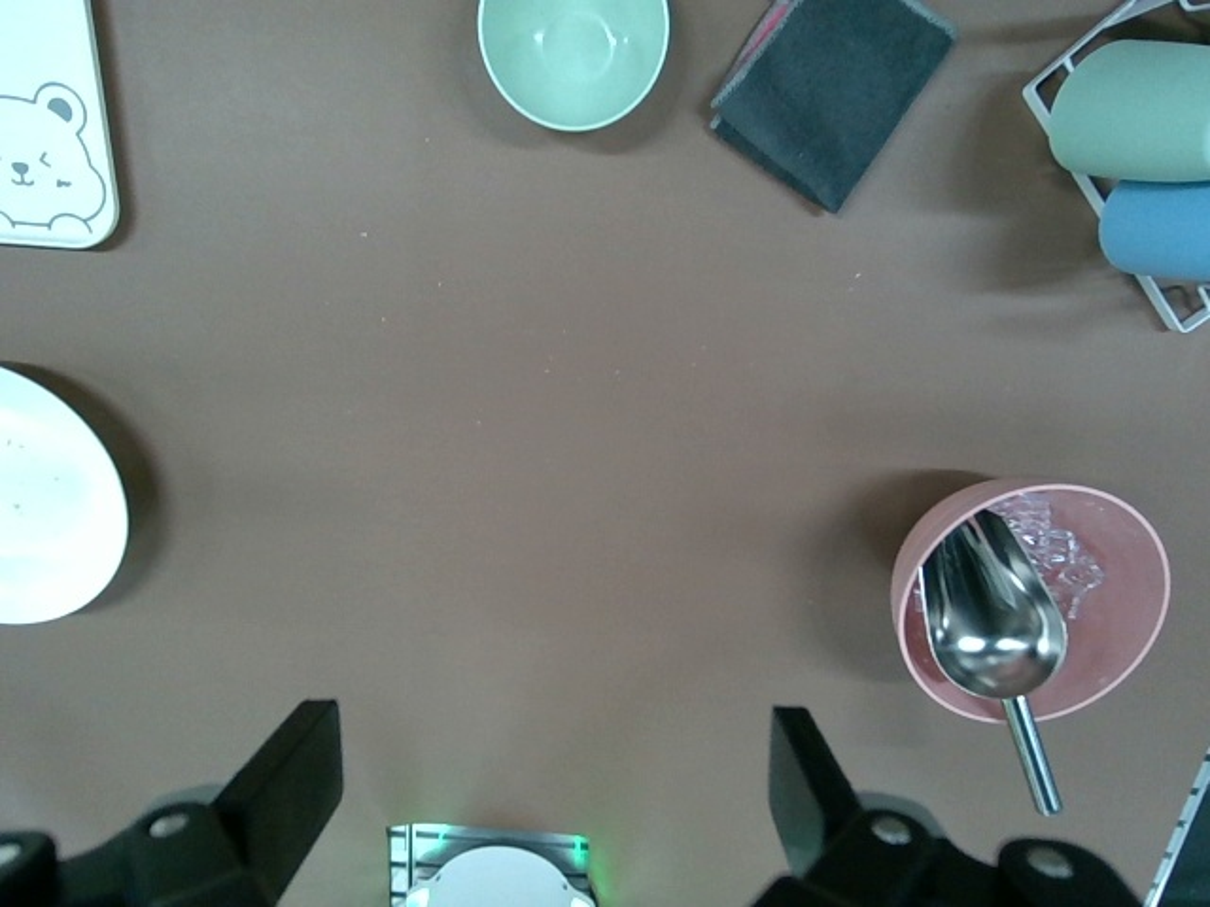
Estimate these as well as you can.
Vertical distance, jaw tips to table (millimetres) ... 434
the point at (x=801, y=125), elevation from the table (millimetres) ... 21
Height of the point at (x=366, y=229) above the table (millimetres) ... 0
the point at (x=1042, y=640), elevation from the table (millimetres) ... 91
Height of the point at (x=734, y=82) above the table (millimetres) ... 27
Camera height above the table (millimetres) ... 572
